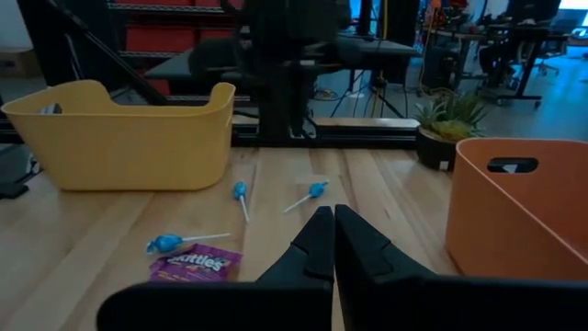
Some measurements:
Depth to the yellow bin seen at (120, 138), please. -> ~14.4 in
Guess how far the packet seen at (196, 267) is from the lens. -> ~11.4 in
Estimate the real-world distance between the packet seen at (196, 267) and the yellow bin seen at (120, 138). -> ~7.6 in
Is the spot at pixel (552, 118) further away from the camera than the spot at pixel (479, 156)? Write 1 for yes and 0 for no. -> 1
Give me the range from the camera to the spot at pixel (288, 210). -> ~15.6 in
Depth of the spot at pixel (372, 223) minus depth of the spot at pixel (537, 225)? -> ~7.1 in
